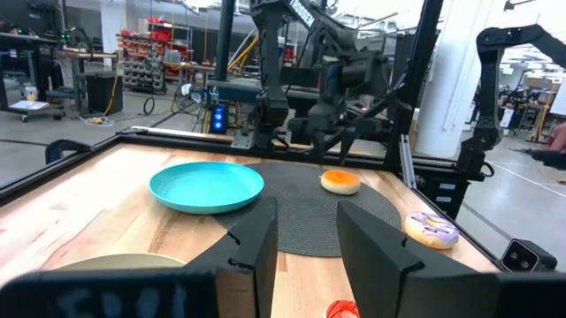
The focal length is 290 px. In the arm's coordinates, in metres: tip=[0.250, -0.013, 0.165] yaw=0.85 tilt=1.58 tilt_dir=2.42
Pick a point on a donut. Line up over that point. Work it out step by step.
Donut: at (429, 229)
Spot straight below the gripper: below the image
Offset right in the image ≈ 0.224 m
Offset up in the image ≈ 0.269 m
Image right, in the arm's axes = (cos(yaw), sin(yaw)) = (cos(0.85), sin(0.85)) = (0.660, 0.751)
Image up, in the arm's axes = (-sin(yaw), cos(yaw)) = (-0.751, 0.660)
Move = offset right · image right + offset up · image up = 0.224 · (0.660, 0.751) + 0.269 · (-0.751, 0.660) = (-0.054, 0.346) m
New position = tip + move = (0.250, -0.013) + (-0.054, 0.346) = (0.196, 0.333) m
Length of the move = √((-0.054)² + 0.346²) = 0.350 m
Lined up already (within 0.02 m)? 0.350 ≥ 0.02, so no
